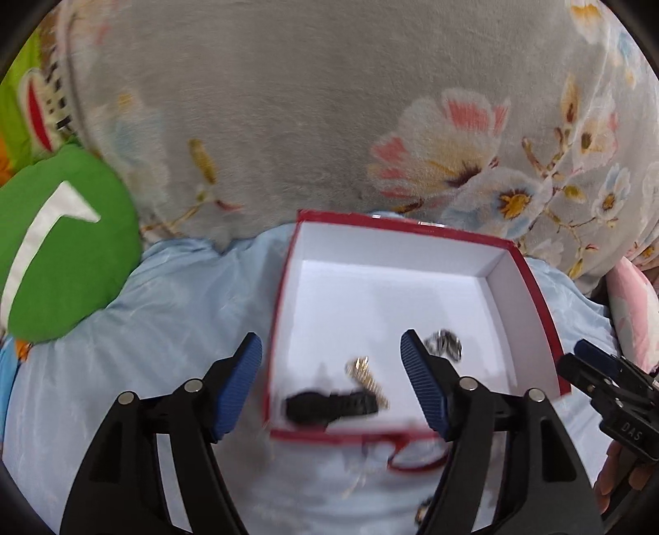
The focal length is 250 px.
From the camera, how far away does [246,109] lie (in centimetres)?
23.5

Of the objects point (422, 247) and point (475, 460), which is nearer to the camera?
point (475, 460)

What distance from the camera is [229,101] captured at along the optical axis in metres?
0.22

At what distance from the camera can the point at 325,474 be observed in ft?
0.59

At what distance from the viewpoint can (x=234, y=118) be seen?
0.24 meters

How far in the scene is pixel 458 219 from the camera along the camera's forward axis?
0.37 m

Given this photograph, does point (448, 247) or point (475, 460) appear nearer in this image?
point (475, 460)

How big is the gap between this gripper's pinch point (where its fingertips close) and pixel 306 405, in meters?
0.13

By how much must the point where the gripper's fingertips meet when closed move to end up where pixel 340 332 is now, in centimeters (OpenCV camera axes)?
(1.3, 4.3, 16.5)

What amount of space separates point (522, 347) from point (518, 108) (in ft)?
1.05

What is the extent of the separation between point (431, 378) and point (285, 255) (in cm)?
29.5

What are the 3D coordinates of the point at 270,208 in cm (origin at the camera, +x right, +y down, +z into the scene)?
(-8.5, -8.5, 34.9)

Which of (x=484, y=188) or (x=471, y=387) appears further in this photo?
(x=484, y=188)

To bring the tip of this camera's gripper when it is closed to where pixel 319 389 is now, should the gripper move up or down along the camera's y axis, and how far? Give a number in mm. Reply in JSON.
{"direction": "down", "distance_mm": 95}

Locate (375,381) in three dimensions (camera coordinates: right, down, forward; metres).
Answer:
(0.051, 0.126, 0.257)

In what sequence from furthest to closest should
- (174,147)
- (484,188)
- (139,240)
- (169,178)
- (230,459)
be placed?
1. (139,240)
2. (484,188)
3. (169,178)
4. (174,147)
5. (230,459)

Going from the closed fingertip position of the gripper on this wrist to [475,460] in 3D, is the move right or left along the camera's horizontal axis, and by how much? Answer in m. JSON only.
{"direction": "right", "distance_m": 0.036}

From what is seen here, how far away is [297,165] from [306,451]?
324 millimetres

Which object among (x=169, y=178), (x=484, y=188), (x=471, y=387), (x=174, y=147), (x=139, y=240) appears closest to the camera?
(x=471, y=387)

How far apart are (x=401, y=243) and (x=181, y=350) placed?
0.31m

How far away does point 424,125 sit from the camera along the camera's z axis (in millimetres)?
250

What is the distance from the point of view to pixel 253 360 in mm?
102

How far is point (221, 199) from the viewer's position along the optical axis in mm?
328

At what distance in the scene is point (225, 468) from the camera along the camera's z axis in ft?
0.55

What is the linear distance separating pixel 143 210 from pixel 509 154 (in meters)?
0.58

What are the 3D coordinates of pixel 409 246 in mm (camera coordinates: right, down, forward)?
(109, -29, 335)

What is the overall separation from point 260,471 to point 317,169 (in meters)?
0.35
